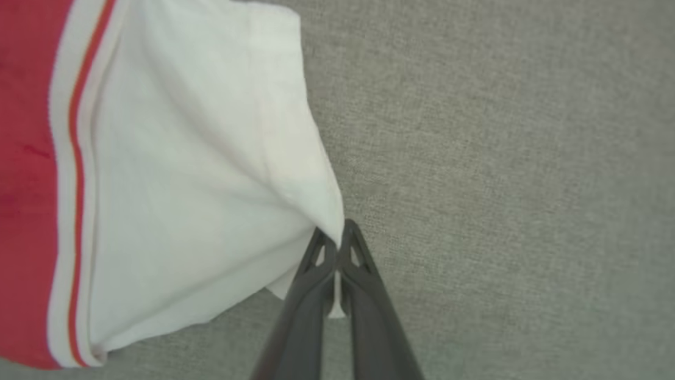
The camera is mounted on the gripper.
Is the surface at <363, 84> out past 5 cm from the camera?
Yes
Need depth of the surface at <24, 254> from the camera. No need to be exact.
Estimated at 11 cm.
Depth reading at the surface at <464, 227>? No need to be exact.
Close to 13 cm.
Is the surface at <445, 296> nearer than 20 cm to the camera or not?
Yes
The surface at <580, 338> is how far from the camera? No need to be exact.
Roughly 14 cm from the viewpoint.
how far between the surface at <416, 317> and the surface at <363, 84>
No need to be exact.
Roughly 10 cm.
